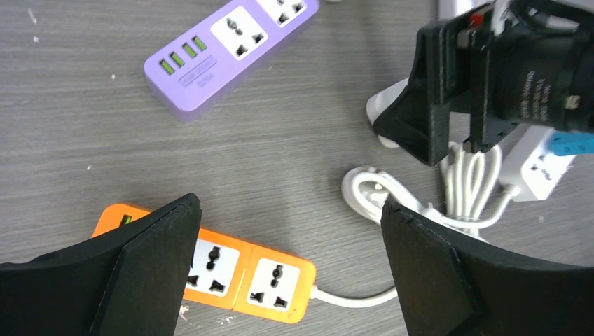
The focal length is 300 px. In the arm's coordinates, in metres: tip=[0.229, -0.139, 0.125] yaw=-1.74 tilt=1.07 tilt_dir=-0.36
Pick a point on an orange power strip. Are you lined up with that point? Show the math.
Orange power strip: at (241, 269)
Spot straight below the gripper: (247, 211)
Offset right in the picture ≈ -0.009 m
Offset up in the picture ≈ -0.042 m
Picture right, in the arm's axes = (cos(yaw), sin(yaw)) = (cos(-1.74), sin(-1.74)) = (-0.168, -0.986)
Picture up, in the arm's axes = (-sin(yaw), cos(yaw)) = (0.986, -0.168)
Move = offset right × picture right + offset up × picture up = -0.009 × (-0.168, -0.986) + (-0.042) × (0.986, -0.168) = (-0.040, 0.016) m
Goal = tip + move = (0.229, -0.139) + (-0.040, 0.016) = (0.189, -0.123) m
Length of the move = √((-0.040)² + 0.016²) = 0.043 m
Lined up (within 0.02 m)? 0.043 ≥ 0.02, so no
